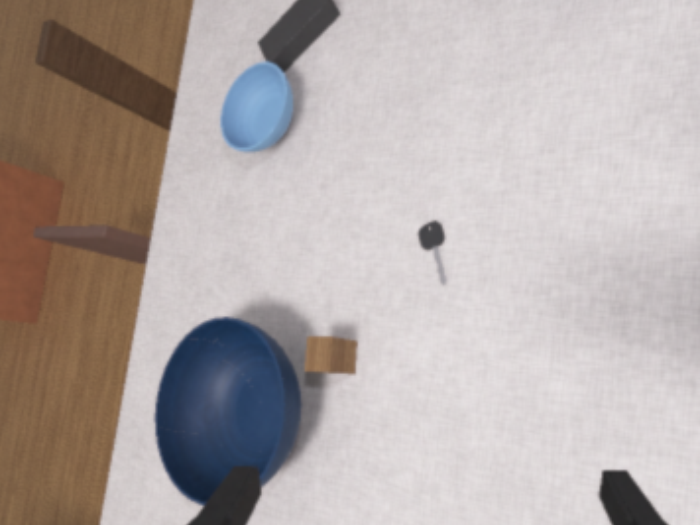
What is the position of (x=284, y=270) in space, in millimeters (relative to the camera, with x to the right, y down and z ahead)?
(-60, 13, 512)

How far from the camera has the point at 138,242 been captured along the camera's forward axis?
1630mm

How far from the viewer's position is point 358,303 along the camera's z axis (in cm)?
44.8

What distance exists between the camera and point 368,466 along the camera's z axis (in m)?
0.402

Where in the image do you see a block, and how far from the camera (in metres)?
(331, 354), 0.409 metres

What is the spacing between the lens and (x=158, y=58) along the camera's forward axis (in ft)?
8.480

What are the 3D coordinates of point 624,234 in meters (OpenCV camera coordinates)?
(0.187, -0.018, 0.325)

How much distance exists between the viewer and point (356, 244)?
46.5 cm

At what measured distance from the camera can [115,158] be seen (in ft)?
8.614

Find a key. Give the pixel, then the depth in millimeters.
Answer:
[433, 244], 412 millimeters

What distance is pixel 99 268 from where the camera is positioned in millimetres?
2508

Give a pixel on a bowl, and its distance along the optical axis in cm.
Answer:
[225, 406], 50.9 cm

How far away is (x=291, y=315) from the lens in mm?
492
